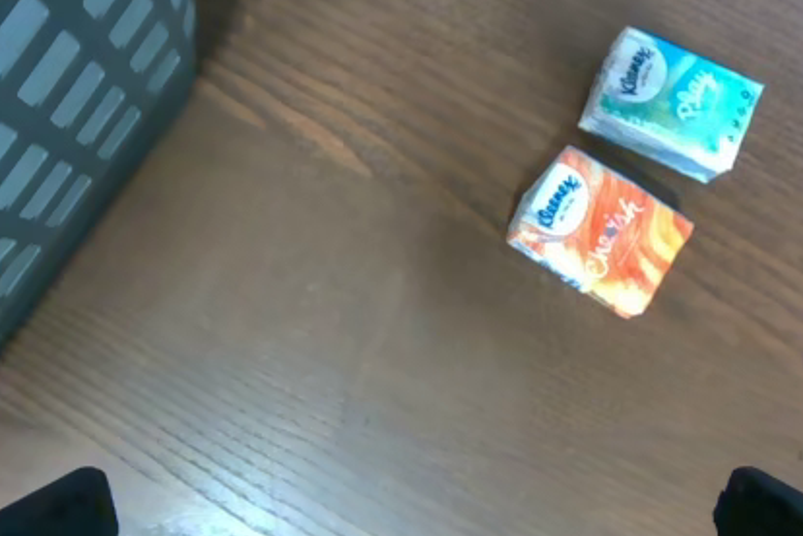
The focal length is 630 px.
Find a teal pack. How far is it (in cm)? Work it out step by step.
Pixel: (672, 101)
Edges: (599, 73), (744, 138)
Span in the image = √((744 - 599)² + (138 - 73)²) = 159 px
Real span ≈ 7.7 cm
Distance from the camera = focal length × real span / span in the image = 630 × 7.7 / 159 = 30.5 cm
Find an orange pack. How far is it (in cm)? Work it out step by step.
Pixel: (602, 230)
Edges: (531, 187), (665, 275)
Span in the image = √((665 - 531)² + (275 - 187)²) = 160 px
Real span ≈ 7.6 cm
Distance from the camera = focal length × real span / span in the image = 630 × 7.6 / 160 = 29.9 cm
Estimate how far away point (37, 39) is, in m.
0.192
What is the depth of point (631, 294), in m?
0.298
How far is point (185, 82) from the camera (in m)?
0.313
